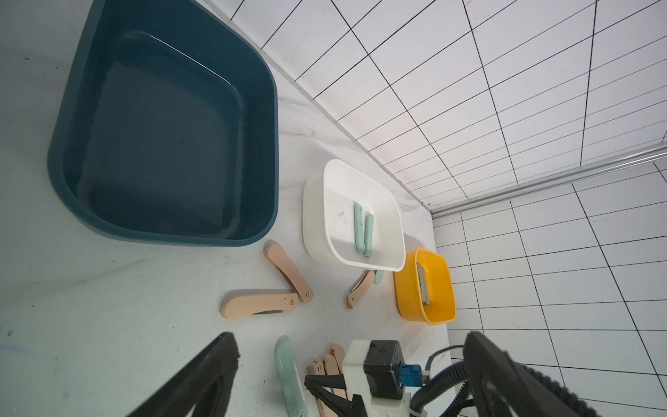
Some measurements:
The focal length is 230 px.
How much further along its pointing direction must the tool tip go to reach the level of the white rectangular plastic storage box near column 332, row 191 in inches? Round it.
14 inches

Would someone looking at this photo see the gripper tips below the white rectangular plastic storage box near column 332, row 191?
yes

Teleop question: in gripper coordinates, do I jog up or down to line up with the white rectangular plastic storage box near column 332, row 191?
down

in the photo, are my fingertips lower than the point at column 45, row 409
no

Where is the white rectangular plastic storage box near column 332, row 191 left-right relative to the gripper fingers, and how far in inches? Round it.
left: 1 inch

